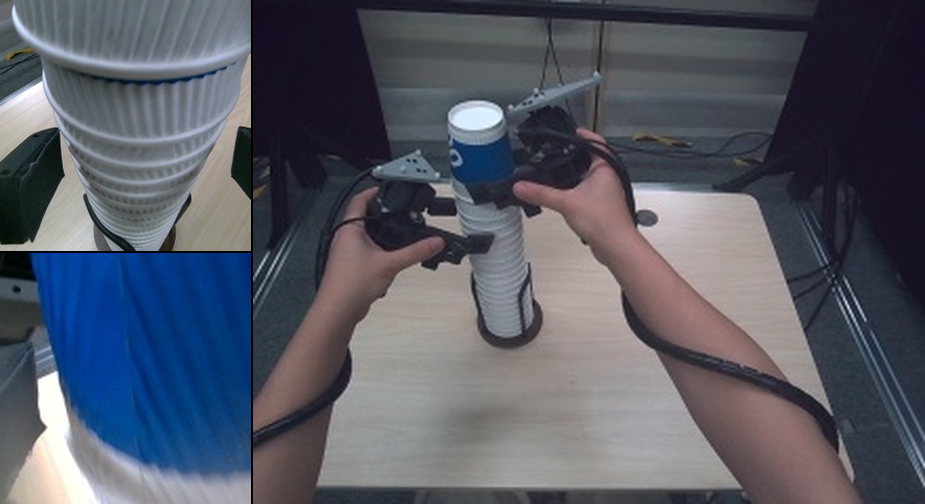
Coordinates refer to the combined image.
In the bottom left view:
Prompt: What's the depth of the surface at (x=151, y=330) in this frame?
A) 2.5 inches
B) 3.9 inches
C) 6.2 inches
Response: A

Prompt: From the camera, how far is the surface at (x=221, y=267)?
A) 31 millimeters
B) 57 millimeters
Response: B

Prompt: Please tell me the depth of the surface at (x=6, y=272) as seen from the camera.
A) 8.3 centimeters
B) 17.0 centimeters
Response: B

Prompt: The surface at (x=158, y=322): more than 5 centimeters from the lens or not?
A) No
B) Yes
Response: B

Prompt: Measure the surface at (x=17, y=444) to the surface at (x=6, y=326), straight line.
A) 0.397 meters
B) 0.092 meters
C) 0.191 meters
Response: B

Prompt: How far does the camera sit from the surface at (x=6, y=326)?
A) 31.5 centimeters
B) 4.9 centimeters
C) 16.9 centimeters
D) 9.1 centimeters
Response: C

